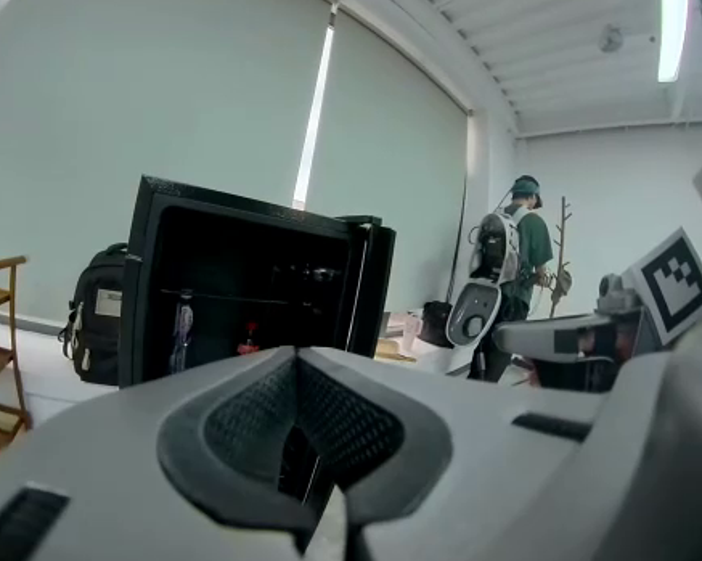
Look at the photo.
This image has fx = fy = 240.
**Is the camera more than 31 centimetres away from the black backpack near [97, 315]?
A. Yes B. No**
A. Yes

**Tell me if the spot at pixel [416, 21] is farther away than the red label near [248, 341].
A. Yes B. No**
A. Yes

